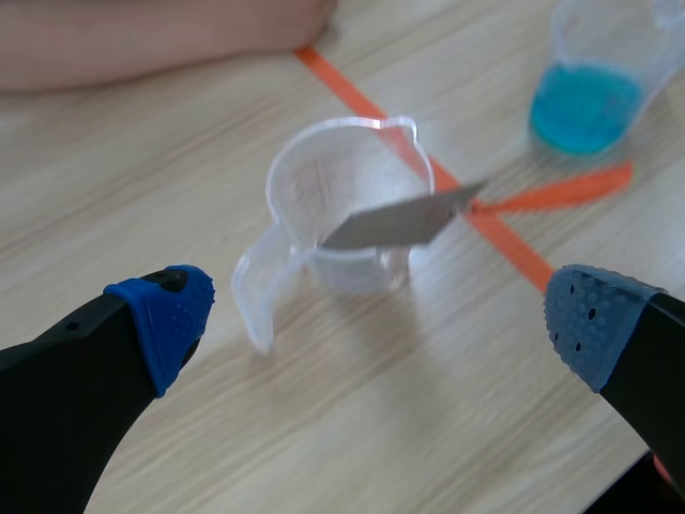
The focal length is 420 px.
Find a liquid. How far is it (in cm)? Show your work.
Location: (585, 106)
Endpoints: (535, 95), (630, 123)
Apparent span = sqrt((630 - 535)**2 + (123 - 95)**2) = 99 px
Actual span ~ 7.1 cm
Distance = focal length * actual span / apparent span = 420 * 7.1 / 99 = 30.1 cm
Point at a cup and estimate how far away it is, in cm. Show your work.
Location: (344, 166)
Endpoints: (289, 142), (363, 293)
Apparent span = sqrt((363 - 289)**2 + (293 - 142)**2) = 168 px
Actual span ~ 11.4 cm
Distance = focal length * actual span / apparent span = 420 * 11.4 / 168 = 28.5 cm
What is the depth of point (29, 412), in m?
0.062
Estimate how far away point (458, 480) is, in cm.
23.7
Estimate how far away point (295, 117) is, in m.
0.383
